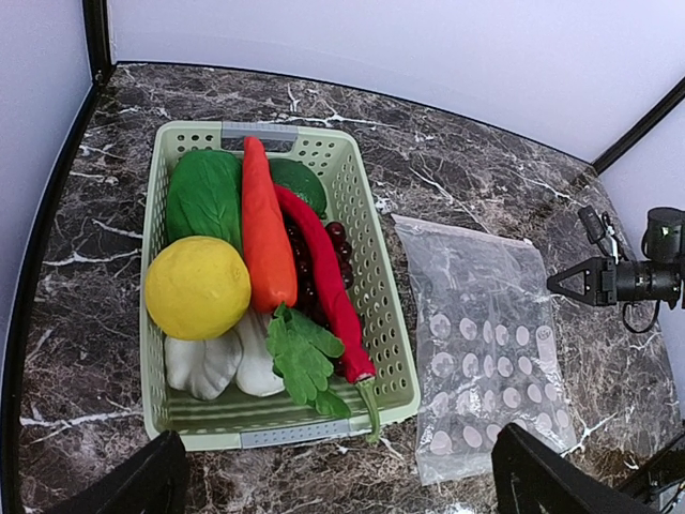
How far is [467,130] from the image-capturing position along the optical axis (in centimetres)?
63.1

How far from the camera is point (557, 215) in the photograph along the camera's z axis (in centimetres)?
60.9

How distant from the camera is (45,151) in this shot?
351 millimetres

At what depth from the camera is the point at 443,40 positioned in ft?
1.721

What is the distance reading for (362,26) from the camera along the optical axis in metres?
0.496

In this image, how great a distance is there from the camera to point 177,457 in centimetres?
8.6

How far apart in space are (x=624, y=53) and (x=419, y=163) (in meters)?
0.560

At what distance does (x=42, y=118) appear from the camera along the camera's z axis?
1.075ft

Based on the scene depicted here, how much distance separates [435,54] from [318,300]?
1.617 feet

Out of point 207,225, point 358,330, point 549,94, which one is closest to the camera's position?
point 358,330

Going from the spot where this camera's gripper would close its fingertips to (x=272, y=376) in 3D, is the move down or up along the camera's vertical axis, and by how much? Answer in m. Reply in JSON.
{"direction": "down", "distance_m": 0.038}

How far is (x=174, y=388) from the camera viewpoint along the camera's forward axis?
0.280m

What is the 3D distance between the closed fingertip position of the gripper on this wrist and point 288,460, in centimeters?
24.4

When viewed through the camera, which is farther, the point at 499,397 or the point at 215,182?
the point at 499,397

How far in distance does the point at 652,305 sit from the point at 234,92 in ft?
3.137

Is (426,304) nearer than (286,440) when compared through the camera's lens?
No

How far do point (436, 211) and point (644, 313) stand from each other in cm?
57.2

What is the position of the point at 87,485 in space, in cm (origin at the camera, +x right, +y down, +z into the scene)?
(-21.4, 19.7, 22.5)

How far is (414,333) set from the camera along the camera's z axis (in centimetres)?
39.7

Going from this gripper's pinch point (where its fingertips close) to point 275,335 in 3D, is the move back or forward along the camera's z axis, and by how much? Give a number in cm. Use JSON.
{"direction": "forward", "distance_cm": 13.4}

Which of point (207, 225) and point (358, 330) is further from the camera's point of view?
point (207, 225)

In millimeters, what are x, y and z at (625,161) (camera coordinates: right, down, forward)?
(804, -267, 763)

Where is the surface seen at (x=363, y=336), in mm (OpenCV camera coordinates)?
(29, 77, 358)

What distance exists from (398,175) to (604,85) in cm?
58.0

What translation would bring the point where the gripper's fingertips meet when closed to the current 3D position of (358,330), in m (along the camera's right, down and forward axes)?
(0.017, 0.002, 0.190)

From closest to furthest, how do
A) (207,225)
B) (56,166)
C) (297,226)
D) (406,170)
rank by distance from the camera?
1. (207,225)
2. (297,226)
3. (56,166)
4. (406,170)

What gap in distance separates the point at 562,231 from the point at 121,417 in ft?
2.361
